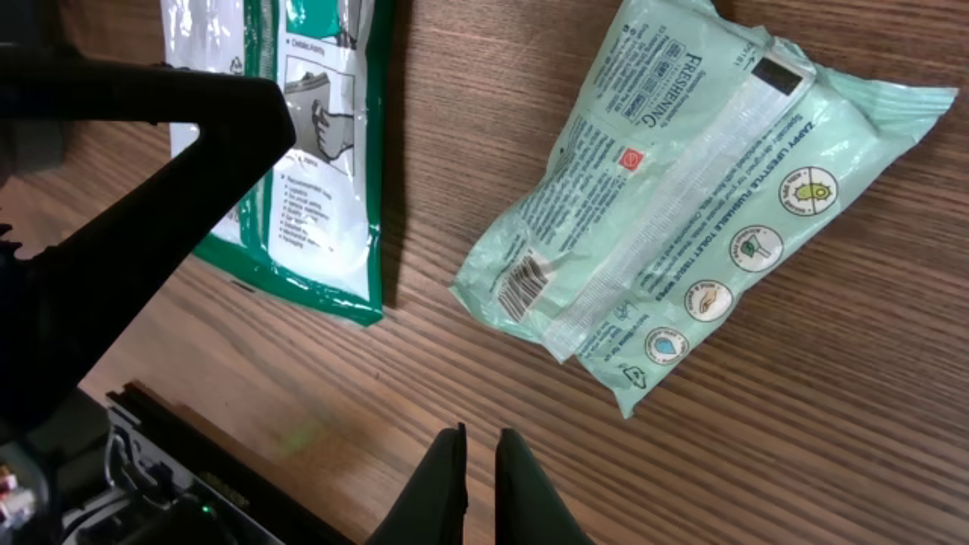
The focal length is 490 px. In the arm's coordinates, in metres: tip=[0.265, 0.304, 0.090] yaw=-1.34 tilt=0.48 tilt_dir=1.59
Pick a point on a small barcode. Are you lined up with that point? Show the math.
Small barcode: at (526, 280)
Spot straight below the gripper: (585, 314)
Error right in the image ~ -0.022 m
Error up in the image ~ 0.006 m
Image right, in the arm's axes = (cos(yaw), sin(yaw)) = (cos(-1.34), sin(-1.34)) = (0.229, -0.973)
Image up, in the arm's axes = (-sin(yaw), cos(yaw)) = (0.973, 0.229)
Move = error right * image right + error up * image up = -0.022 * (0.229, -0.973) + 0.006 * (0.973, 0.229) = (0.001, 0.023) m
New position = tip + move = (0.265, 0.304) + (0.001, 0.023) = (0.266, 0.327) m
Length of the move = sqrt(0.001**2 + 0.023**2) = 0.023 m
Lined up (within 0.02 m)? 0.023 >= 0.02, so no
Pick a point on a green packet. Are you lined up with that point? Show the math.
Green packet: at (724, 143)
Spot straight below the gripper: (585, 314)
Error right in the image ~ 0.032 m
Error up in the image ~ 0.054 m
Image right, in the arm's axes = (cos(yaw), sin(yaw)) = (cos(-1.34), sin(-1.34)) = (0.229, -0.973)
Image up, in the arm's axes = (-sin(yaw), cos(yaw)) = (0.973, 0.229)
Move = error right * image right + error up * image up = 0.032 * (0.229, -0.973) + 0.054 * (0.973, 0.229) = (0.060, -0.019) m
New position = tip + move = (0.265, 0.304) + (0.060, -0.019) = (0.325, 0.285) m
Length of the move = sqrt(0.060**2 + (-0.019)**2) = 0.063 m
Lined up (within 0.02 m)? 0.063 >= 0.02, so no
